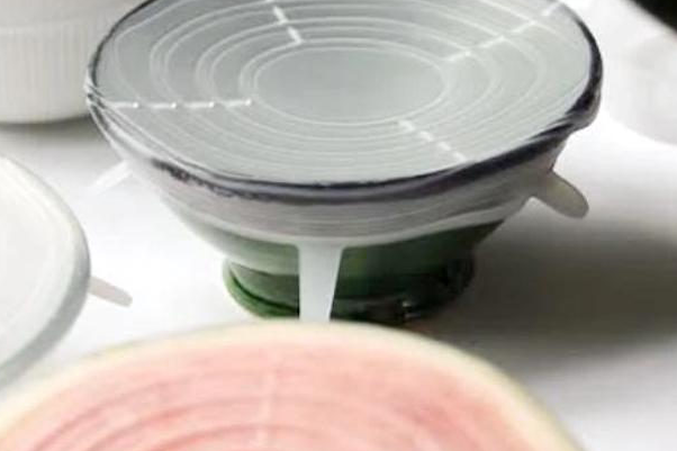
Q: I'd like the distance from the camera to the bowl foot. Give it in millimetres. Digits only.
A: 916
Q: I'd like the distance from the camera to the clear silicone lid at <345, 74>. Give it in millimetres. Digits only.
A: 948
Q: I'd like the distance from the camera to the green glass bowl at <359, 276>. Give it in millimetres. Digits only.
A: 903
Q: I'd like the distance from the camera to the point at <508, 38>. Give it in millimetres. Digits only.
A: 947
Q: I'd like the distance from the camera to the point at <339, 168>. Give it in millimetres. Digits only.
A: 893
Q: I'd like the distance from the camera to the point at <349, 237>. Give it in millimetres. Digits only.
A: 881
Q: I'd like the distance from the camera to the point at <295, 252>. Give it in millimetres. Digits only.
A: 893
